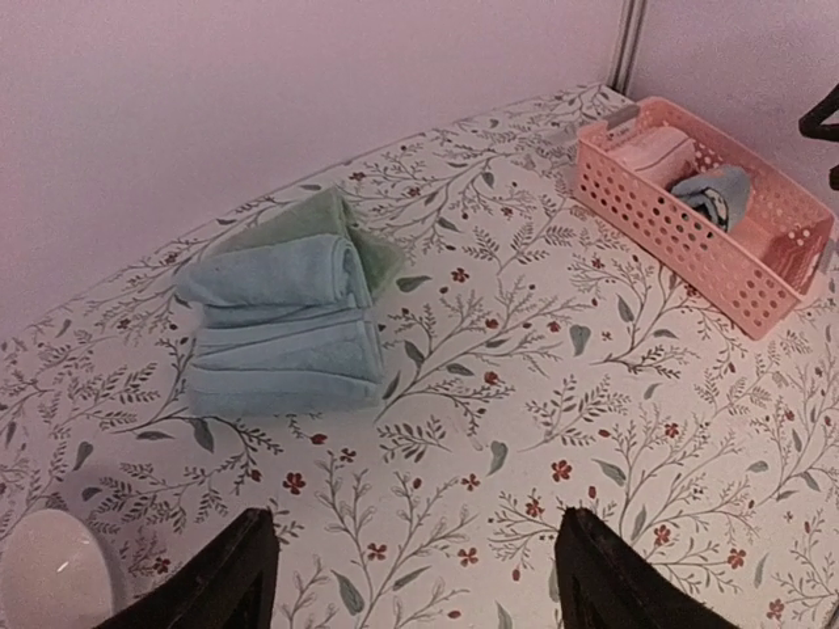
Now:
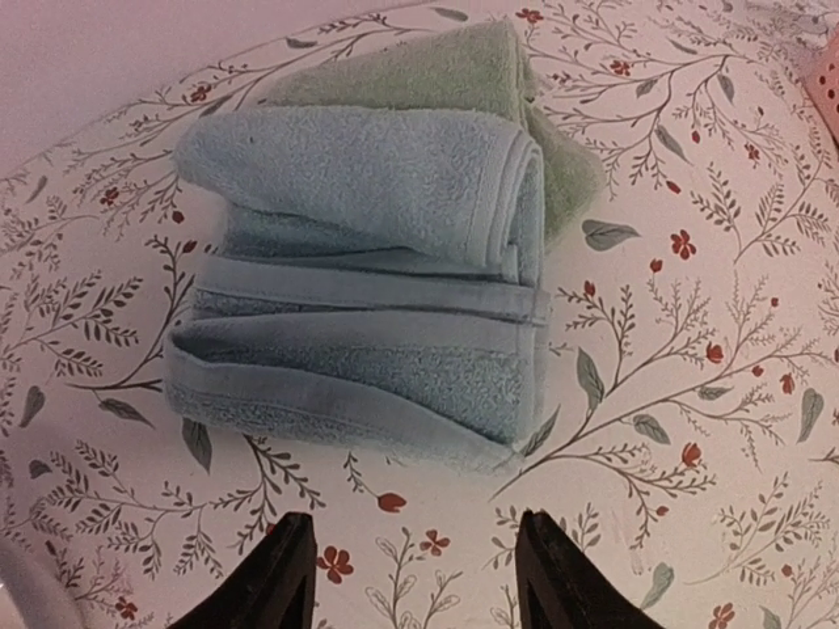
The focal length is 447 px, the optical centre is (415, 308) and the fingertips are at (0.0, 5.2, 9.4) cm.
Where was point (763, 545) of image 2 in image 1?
[572, 420]
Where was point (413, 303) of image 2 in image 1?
[307, 328]
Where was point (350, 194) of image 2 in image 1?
[269, 284]
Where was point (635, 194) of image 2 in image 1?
[426, 258]
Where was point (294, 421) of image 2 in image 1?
[258, 397]
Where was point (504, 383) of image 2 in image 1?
[356, 350]
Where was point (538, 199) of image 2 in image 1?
[358, 268]
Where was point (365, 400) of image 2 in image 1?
[292, 377]
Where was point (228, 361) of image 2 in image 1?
[224, 370]
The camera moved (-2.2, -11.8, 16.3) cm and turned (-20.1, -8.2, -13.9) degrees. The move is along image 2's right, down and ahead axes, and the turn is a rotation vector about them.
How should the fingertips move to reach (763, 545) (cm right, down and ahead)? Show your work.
In image 1: (572, 420)
Lens distortion: too large to triangulate
Estimated depth ~ 16.0 cm
Right of the camera ~ 18.1 cm
Down from the camera ~ 12.3 cm
From the fingertips = (right, down, depth) - fingertips = (18.1, 12.3, 16.0) - (0.0, 5.2, 9.4) = (18.1, 7.1, 6.6) cm
Between the fingers? no
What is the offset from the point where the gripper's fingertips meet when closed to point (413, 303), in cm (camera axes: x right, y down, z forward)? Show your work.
In image 1: (307, 328)
Lens distortion: small
With the camera's turn undone = (307, 328) rotated by (20.1, 8.2, 13.9) degrees = (387, 149)
Parallax in y = 149 - 303 = -154 px
Pixels from centre = 149 - 308 = -159 px
Depth = (focal length * move down - pixels from centre * move ahead) / parallax = (447 * (-11.8) - (-159) * 16.3) / (-154) = (-5274.6 - (-2591.7)) / (-154) = -2682.9 / (-154) = 17.4 cm
Right of the camera = (x - centre x) * depth / focal length = (413 - 415) * 17.4 / 447 = -0.1 cm
Down from the camera = (y - centre y) * depth / focal length = (303 - 308) * 17.4 / 447 = -0.2 cm
From the fingertips = (right, down, depth) - fingertips = (-0.1, -0.2, 17.4) - (0.0, 5.2, 9.4) = (-0.1, -5.4, 8.0) cm
Between the fingers? no
